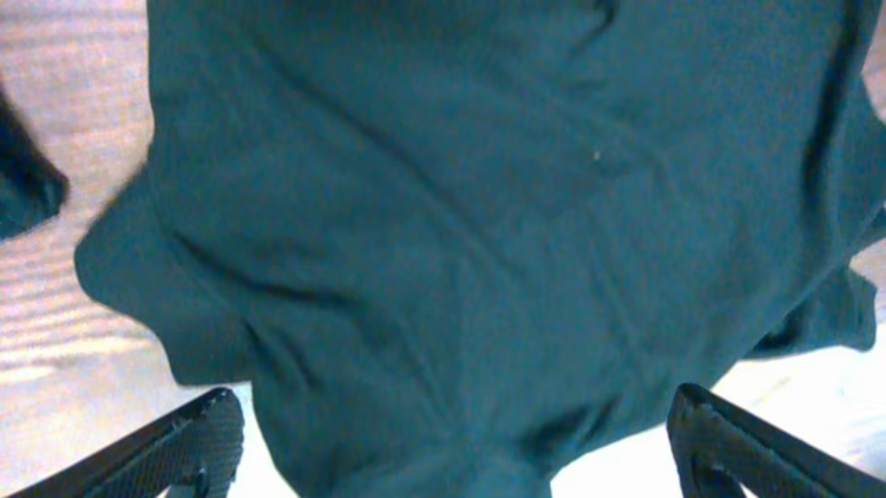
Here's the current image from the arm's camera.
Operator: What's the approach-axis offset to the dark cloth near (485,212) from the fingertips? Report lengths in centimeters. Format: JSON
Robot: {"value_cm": 23.3}
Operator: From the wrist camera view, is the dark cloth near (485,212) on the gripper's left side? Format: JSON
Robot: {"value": false}
